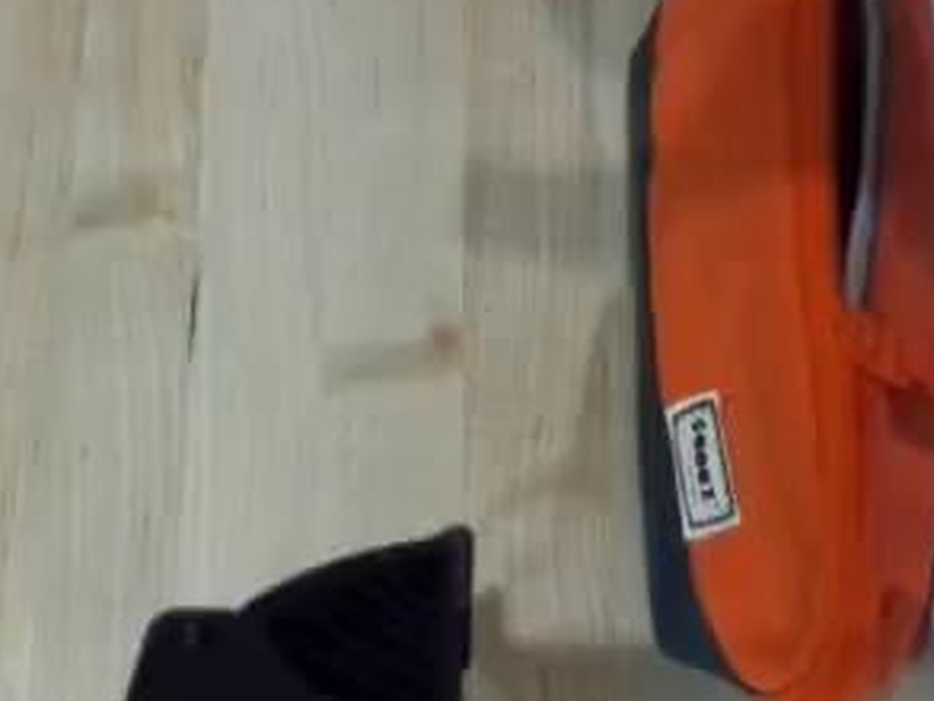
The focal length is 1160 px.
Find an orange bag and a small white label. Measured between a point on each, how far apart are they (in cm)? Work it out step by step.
Orange bag: at (814, 368), depth ≈ 25.9 cm
Small white label: at (709, 505), depth ≈ 30.6 cm
Difference in the image plane ≈ 3.4 cm
Depth difference = 30.6 − 25.9 = 4.7 cm
Total distance = √(difference in the image plane² + depth difference²) = √(3.4² + 4.7²) = 5.8 cm
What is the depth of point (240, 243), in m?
0.39
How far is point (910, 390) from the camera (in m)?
0.26
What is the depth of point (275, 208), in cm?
39.2
